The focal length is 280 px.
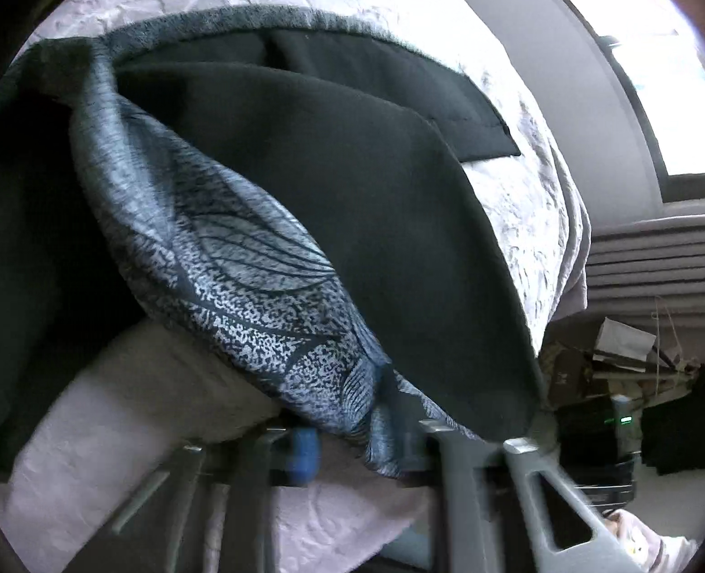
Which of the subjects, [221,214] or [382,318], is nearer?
[221,214]

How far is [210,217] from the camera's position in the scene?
0.078 meters

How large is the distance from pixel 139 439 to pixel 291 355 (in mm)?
87

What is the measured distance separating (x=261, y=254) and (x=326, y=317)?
0.030 metres

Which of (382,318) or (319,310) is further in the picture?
(382,318)

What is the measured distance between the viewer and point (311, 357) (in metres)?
0.089

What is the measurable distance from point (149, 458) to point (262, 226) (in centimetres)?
11.4

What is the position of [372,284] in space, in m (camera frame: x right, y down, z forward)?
(0.008, -0.001, 0.116)

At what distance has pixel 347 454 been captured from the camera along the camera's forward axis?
0.387ft

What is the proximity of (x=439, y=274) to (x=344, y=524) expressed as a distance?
0.486ft

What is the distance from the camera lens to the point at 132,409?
83 mm

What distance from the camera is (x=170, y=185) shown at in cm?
7.2

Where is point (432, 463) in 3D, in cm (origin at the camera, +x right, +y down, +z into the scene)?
(2.4, 5.2, 6.8)

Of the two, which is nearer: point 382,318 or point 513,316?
point 382,318

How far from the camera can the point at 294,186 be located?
98mm

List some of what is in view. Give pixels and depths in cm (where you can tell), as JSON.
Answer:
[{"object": "pale lilac embossed bedspread", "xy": [528, 204]}, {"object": "patterned waistband", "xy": [243, 281], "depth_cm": 8.1}, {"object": "bright window", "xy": [659, 77]}]

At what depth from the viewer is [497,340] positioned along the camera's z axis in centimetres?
14.2

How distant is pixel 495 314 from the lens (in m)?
0.141
